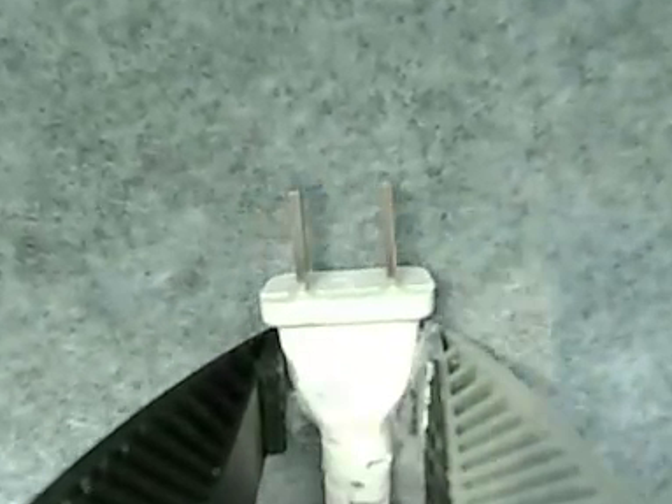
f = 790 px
(1) In this picture, how far from the camera is the white two-prong plug seen at (344, 299), in inches? Round it.
Solution: About 4 inches
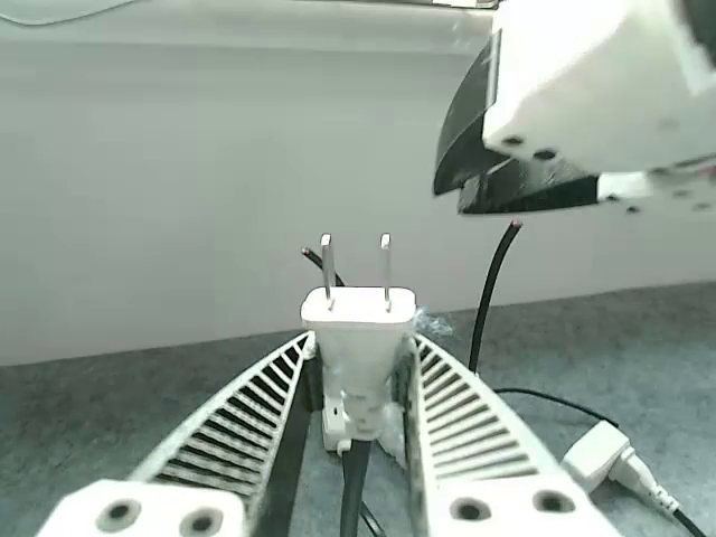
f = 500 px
(2) In this picture, how far from the camera is the surface at (129, 371), in inches? Round it.
Solution: About 16 inches
